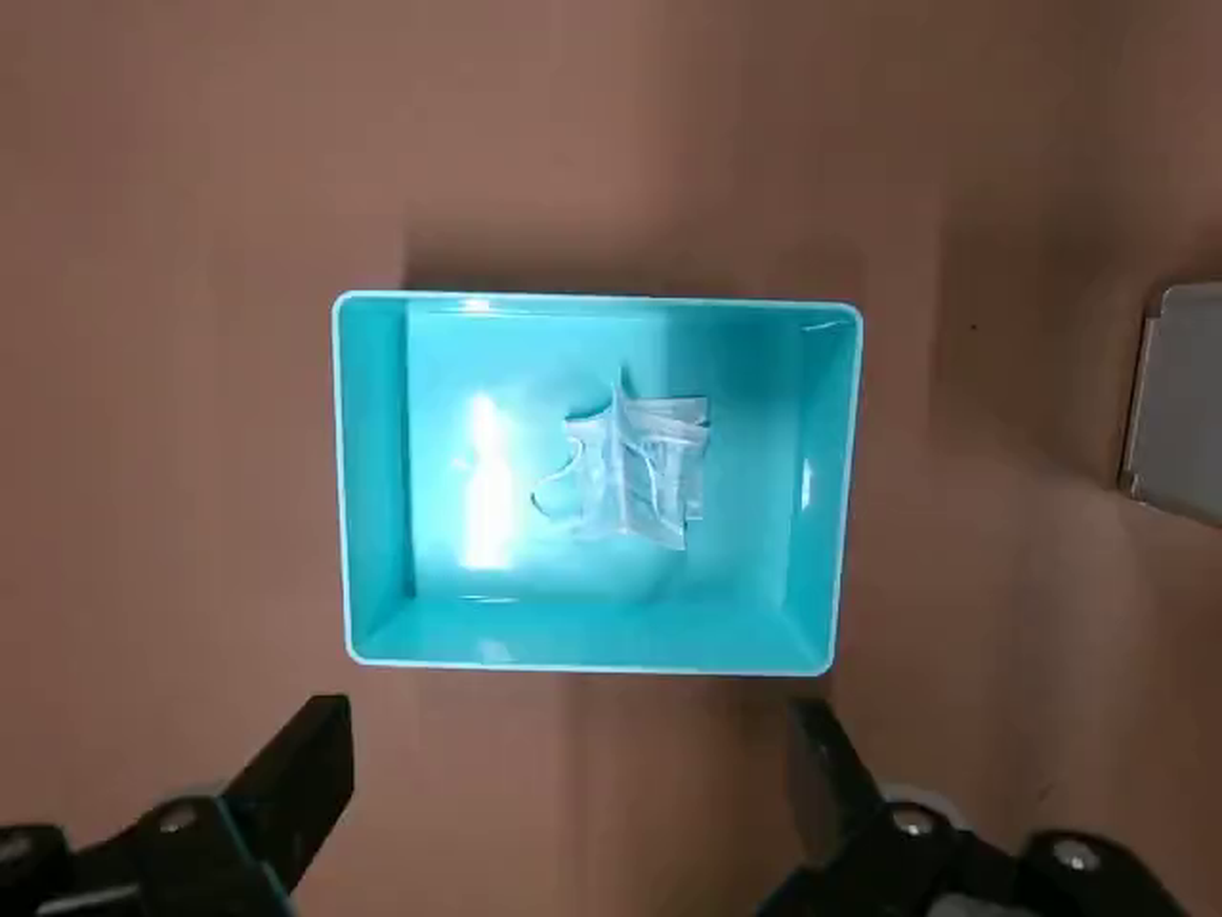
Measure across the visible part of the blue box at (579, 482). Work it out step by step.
Actual size ≈ 32.4 cm
Opposite edges: (338, 477), (848, 489)
Size in pixels = √((848 − 338)² + (489 − 477)²) = 510 px
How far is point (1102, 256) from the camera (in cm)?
53.5
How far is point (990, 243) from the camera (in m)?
0.534
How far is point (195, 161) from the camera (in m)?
0.522
